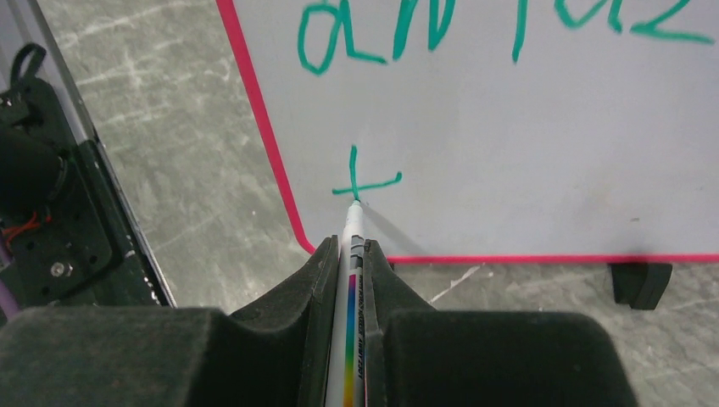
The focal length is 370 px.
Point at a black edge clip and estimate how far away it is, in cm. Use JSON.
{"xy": [640, 282], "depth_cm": 20.4}
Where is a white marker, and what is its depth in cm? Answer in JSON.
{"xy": [349, 289], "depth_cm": 11.5}
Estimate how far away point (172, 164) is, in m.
0.294
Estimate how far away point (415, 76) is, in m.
0.149
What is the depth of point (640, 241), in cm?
20.4
